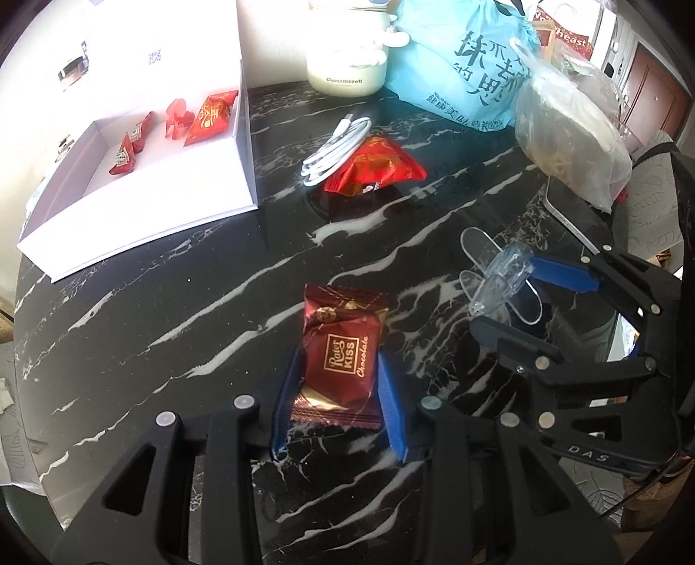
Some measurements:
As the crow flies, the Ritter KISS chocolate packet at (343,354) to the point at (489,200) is 0.175 metres.
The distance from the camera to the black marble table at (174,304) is 0.140 metres.
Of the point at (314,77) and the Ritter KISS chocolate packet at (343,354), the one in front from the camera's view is the Ritter KISS chocolate packet at (343,354).
